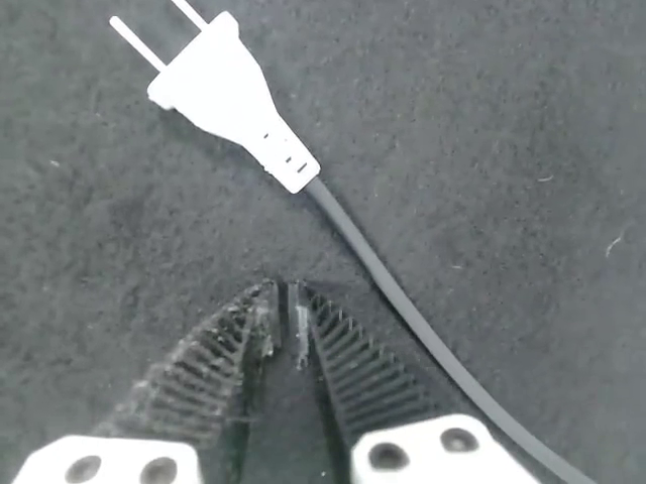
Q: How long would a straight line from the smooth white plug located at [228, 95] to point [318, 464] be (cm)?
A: ~10.2 cm
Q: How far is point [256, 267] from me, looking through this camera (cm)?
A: It's 12.0 cm away.
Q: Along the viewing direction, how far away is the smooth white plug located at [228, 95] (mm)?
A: It's 101 mm away.
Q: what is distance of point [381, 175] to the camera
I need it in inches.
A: The camera is 4.9 in from point [381, 175].
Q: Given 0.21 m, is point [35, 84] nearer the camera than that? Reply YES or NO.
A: YES
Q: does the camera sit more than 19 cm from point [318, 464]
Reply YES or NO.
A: NO
